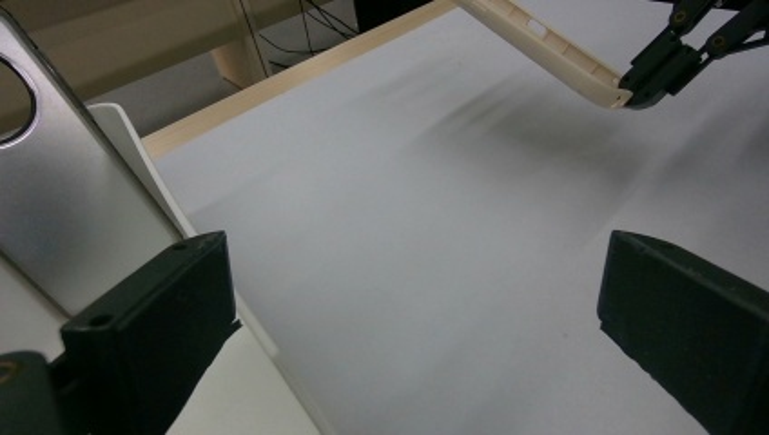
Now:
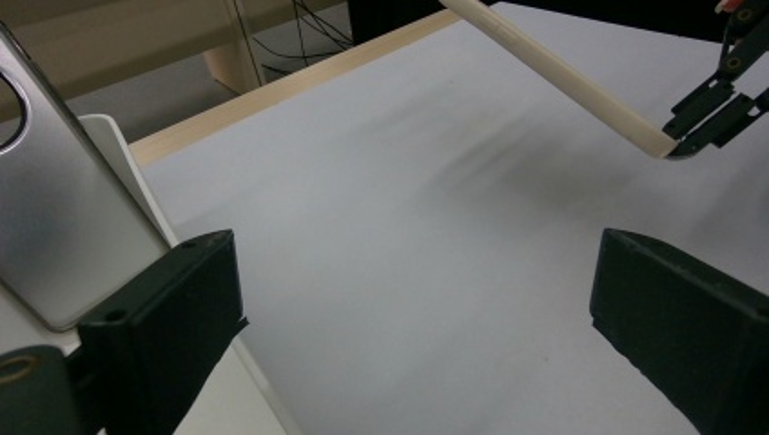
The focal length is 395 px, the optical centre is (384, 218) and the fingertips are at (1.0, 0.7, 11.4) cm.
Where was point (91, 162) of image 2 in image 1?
[101, 151]
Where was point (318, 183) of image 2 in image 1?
[327, 166]
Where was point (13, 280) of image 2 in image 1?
[30, 269]
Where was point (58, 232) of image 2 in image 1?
[72, 222]
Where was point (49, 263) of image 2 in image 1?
[65, 253]
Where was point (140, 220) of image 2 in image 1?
[153, 209]
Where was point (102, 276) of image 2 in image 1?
[118, 266]
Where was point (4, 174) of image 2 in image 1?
[16, 165]
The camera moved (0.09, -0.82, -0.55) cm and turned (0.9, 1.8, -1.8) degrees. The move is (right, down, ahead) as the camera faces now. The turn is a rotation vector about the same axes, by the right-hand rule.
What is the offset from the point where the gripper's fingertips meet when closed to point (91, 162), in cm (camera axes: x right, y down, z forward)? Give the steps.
In image 1: (101, 151)
Lens distortion: small
Without the rotation = (101, 151) rotated by (-0.9, -1.8, 1.8) degrees = (85, 147)
Shift in y = 147 - 162 = -15 px
Pixels from centre = 147 - 218 = -71 px
Depth = (focal length * move down - pixels from centre * move ahead) / shift = (395 * (-0.82) - (-71) * (-0.55)) / (-15) = (-323.9 - 39.05) / (-15) = -362.95 / (-15) = 24.2 cm
Right of the camera ≈ -18.1 cm
Down from the camera ≈ -3.5 cm
Offset = (right, down, depth) - fingertips = (-18.1, -3.5, 24.2) - (1.0, 0.7, 11.4) = (-19.1, -4.2, 12.8) cm
Between the fingers? no
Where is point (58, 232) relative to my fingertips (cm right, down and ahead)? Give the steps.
In image 1: (72, 222)
Lens distortion: small
Without the rotation = (72, 222) rotated by (-0.9, -1.8, 1.8) degrees = (51, 218)
Shift in y = 218 - 232 = -14 px
Pixels from centre = 218 - 218 = 0 px
Depth = (focal length * move down - pixels from centre * move ahead) / shift = (395 * (-0.82) - 0 * (-0.55)) / (-14) = (-323.9 - 0) / (-14) = -323.9 / (-14) = 23.1 cm
Right of the camera ≈ -19.3 cm
Down from the camera ≈ 0.9 cm
Offset = (right, down, depth) - fingertips = (-19.3, 0.9, 23.1) - (1.0, 0.7, 11.4) = (-20.3, 0.2, 11.7) cm
Between the fingers? no
